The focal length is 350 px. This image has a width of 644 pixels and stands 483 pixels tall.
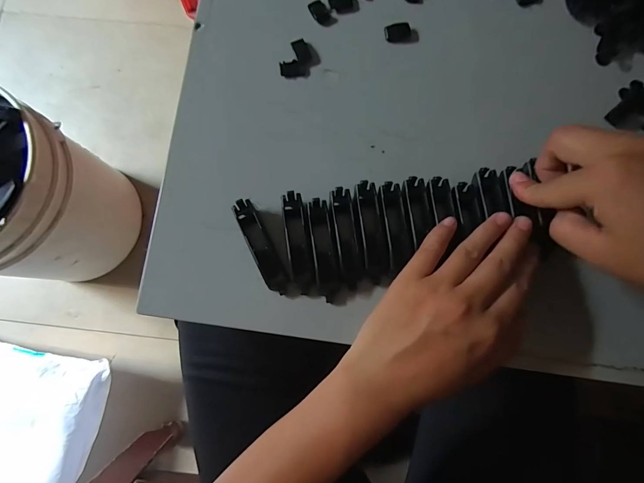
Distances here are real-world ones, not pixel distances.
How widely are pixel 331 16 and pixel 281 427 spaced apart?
0.33 metres

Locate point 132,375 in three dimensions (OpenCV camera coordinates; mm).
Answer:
(-463, 328, 827)

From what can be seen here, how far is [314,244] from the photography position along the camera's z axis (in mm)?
250

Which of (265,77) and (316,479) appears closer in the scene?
(316,479)

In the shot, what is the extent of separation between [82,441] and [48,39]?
982mm

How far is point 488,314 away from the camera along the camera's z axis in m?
0.21

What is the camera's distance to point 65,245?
650 millimetres

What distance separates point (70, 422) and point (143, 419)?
0.830 feet

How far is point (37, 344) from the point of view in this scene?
2.734 ft

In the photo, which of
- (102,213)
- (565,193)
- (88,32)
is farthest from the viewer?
(88,32)

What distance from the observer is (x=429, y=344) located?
215 mm

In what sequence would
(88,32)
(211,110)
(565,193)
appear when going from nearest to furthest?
(565,193)
(211,110)
(88,32)

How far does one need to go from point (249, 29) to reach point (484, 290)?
0.27 metres

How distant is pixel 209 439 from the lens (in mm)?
358

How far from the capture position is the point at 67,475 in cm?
63.3

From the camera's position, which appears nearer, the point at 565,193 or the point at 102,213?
the point at 565,193

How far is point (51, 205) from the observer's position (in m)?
0.54

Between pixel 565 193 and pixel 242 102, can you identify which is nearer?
pixel 565 193

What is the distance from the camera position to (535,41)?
302mm

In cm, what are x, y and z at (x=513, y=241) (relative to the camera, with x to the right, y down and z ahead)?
(12.8, 0.0, 23.5)

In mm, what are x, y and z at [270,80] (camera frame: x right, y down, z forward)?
(-42, -131, 285)

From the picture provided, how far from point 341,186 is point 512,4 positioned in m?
0.22

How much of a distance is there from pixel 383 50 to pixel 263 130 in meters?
0.12
